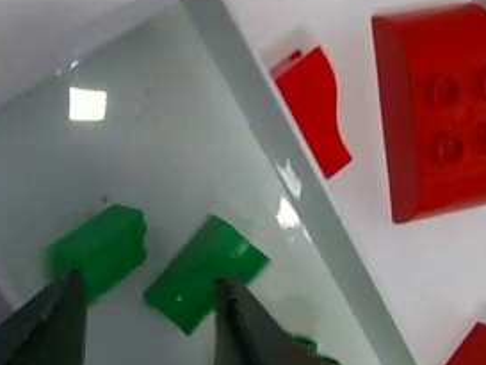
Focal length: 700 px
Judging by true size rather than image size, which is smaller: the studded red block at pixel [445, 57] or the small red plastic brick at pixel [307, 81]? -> The small red plastic brick.
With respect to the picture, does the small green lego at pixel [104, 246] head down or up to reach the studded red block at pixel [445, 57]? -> Up.
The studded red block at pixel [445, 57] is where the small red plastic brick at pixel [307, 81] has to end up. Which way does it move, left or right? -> Right.
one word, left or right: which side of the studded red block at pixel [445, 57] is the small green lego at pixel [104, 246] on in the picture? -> Left.
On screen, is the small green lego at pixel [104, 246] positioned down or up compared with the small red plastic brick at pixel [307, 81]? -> Down.
